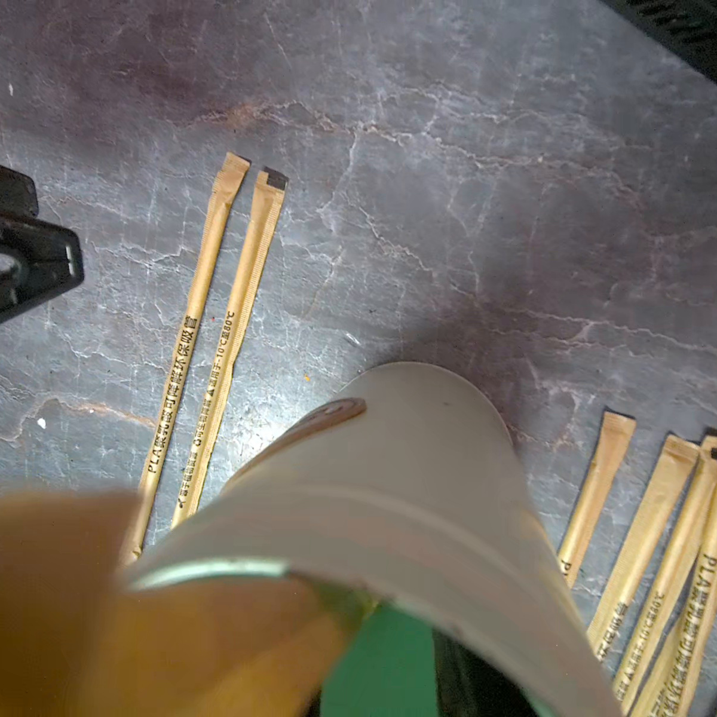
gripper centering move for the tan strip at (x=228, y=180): Left 3.1 inches / up 2.7 inches.
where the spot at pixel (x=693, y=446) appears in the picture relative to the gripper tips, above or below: Above.
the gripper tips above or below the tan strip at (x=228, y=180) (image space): Below.
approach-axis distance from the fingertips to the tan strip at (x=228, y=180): 6.3 inches.
